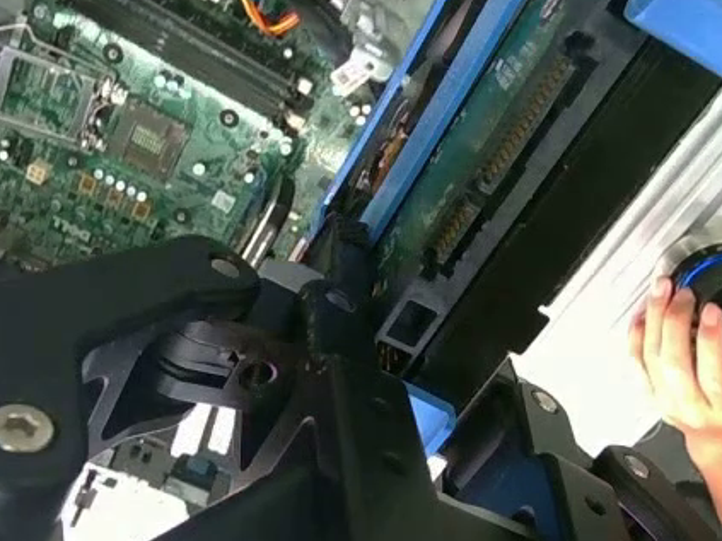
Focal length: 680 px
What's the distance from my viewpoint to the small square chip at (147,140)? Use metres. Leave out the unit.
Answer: 0.418
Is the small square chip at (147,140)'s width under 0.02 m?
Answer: Nope.
